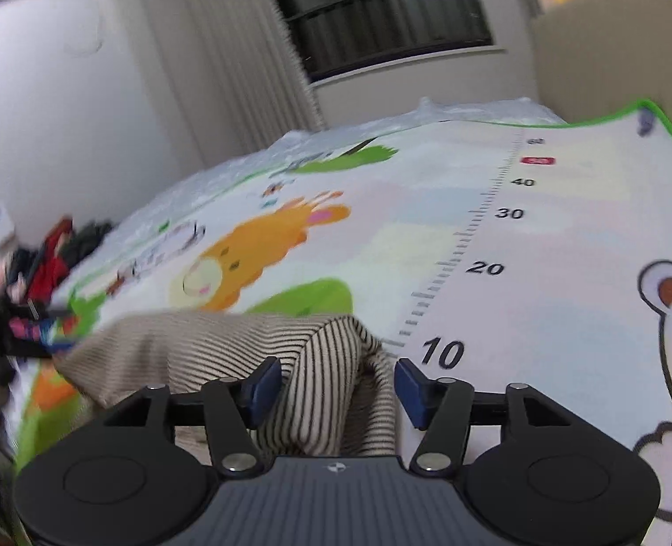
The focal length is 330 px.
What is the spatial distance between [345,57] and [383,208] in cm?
209.6

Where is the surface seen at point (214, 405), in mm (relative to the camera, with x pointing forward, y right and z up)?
(75, -31, -33)

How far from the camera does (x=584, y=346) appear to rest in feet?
0.533

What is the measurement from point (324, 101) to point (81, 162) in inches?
63.68

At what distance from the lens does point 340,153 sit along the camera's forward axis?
0.780 m

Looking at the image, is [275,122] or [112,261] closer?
[112,261]

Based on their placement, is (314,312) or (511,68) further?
(511,68)

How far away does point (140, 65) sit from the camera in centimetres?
150.2

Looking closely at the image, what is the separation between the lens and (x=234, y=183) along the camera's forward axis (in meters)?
0.922

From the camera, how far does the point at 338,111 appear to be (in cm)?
209.4

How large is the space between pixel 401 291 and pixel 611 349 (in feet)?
0.564

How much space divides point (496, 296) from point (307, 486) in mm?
218

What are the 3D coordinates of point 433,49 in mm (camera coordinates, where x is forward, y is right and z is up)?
(1691, 619, 1444)

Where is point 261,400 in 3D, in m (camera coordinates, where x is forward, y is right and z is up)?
(0.094, -0.023, -0.039)

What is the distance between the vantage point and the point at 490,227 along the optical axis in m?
0.304

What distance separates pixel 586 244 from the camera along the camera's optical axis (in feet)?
0.770

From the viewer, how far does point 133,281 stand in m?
0.529

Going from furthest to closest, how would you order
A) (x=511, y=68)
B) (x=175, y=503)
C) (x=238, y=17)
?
1. (x=238, y=17)
2. (x=511, y=68)
3. (x=175, y=503)

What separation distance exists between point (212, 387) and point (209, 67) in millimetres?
2660

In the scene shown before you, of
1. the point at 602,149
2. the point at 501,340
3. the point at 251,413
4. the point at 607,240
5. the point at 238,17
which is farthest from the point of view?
the point at 238,17

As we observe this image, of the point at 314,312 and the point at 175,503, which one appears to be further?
the point at 314,312

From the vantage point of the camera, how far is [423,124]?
2.700 ft

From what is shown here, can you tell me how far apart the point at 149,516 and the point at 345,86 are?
7.698 feet
